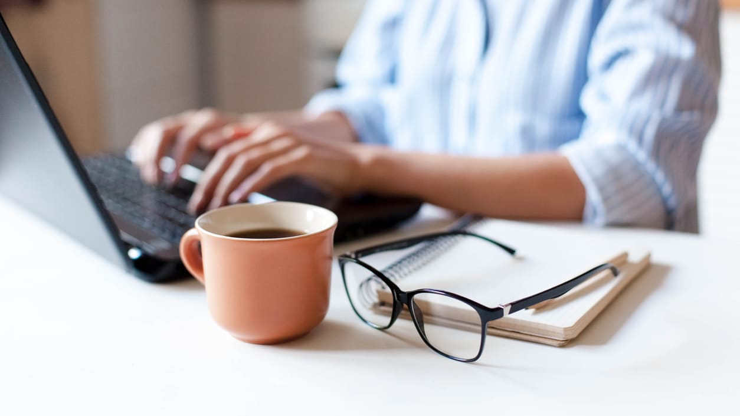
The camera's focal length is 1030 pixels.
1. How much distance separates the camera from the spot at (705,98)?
It's roughly 89.0 centimeters from the lens.
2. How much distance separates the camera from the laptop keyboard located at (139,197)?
It's roughly 86.4 centimeters from the lens.
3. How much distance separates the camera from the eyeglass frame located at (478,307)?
It's roughly 57.9 centimeters from the lens.
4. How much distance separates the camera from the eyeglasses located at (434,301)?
It's roughly 62.3 centimeters from the lens.
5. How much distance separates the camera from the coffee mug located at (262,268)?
It's roughly 57.9 centimeters from the lens.
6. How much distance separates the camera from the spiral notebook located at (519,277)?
It's roughly 66.8 centimeters from the lens.
